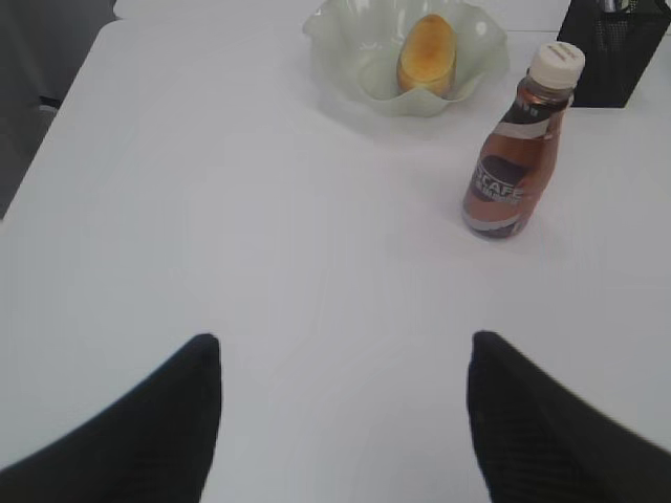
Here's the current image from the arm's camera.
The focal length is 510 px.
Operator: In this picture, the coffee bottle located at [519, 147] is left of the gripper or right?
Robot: right
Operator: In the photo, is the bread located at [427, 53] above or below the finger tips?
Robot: above
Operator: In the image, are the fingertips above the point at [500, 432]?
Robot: yes
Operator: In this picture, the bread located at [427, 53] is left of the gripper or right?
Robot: right
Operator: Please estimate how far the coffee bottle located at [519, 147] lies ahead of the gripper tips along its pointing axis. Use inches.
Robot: around 10.4 inches
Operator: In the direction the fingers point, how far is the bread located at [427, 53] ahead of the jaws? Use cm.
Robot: around 42.8 centimeters
